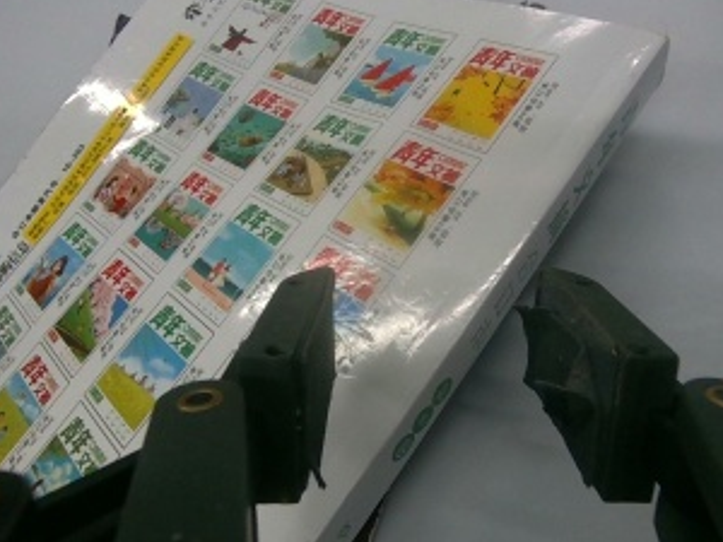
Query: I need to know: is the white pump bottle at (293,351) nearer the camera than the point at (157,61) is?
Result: I can't tell, because I don't see any white pump bottle.
